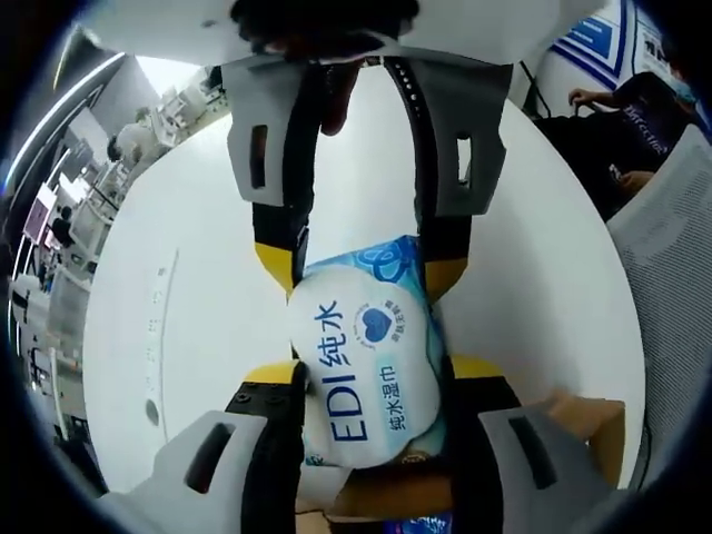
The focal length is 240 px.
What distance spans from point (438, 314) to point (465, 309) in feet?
0.071

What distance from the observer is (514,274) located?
17.2 cm

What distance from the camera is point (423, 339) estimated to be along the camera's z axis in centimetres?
10.6

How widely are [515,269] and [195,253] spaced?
0.364 metres

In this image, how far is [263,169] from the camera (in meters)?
0.086

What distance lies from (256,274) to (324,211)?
94 mm

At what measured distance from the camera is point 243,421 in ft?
0.167

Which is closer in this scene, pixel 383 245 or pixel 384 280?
pixel 384 280

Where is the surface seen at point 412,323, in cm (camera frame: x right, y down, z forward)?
(2.2, 3.1, 11.0)

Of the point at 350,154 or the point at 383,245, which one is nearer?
the point at 383,245

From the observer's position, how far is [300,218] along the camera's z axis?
10.6 centimetres

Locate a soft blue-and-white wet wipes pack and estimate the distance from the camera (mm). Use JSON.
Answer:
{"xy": [362, 368], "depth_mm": 104}

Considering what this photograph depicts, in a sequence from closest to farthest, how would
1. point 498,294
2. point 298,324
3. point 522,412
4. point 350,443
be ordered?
point 522,412, point 350,443, point 298,324, point 498,294

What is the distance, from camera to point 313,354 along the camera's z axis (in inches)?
4.38

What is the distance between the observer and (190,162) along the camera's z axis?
39.2 cm

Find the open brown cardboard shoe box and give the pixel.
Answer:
(584, 421)

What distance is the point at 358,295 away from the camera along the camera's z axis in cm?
12.0

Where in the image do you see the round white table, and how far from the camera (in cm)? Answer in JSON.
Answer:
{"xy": [178, 334], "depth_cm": 20.4}

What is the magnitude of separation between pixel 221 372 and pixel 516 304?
272 mm

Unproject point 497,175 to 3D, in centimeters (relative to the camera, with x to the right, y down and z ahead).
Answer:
(4.9, -3.1, 7.4)

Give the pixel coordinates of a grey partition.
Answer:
(679, 256)
